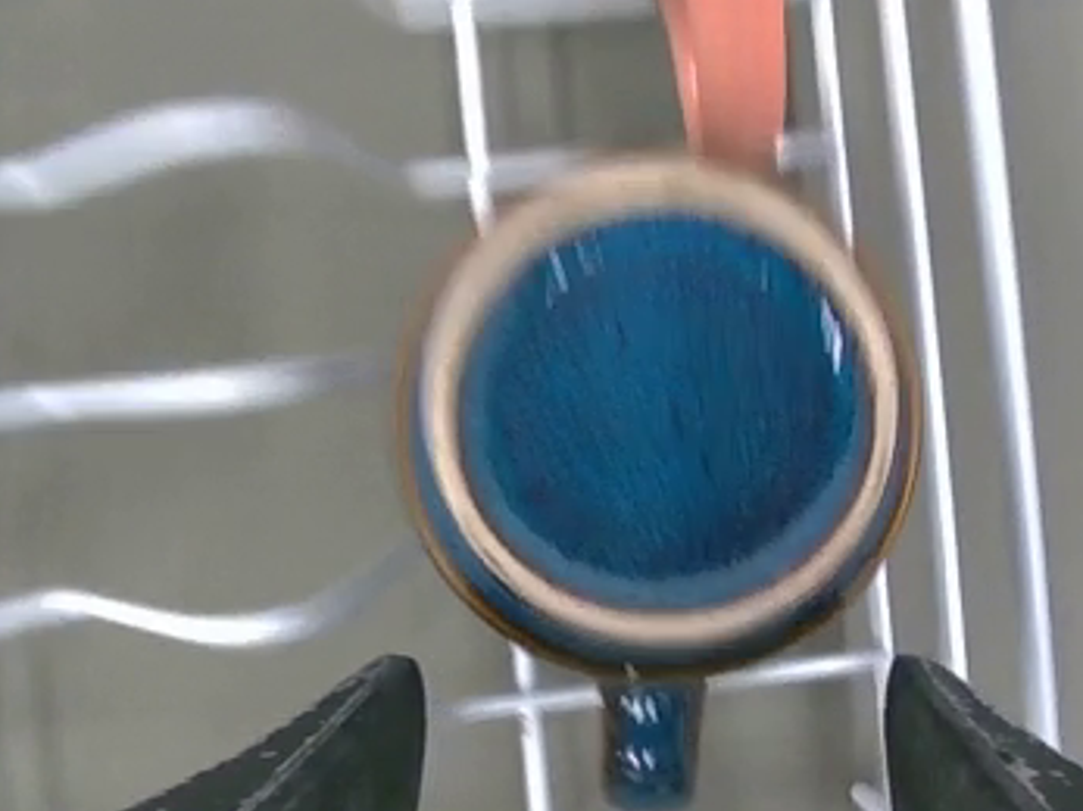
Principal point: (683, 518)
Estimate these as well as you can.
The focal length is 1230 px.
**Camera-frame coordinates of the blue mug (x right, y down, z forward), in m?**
[-0.003, -0.015, 0.141]

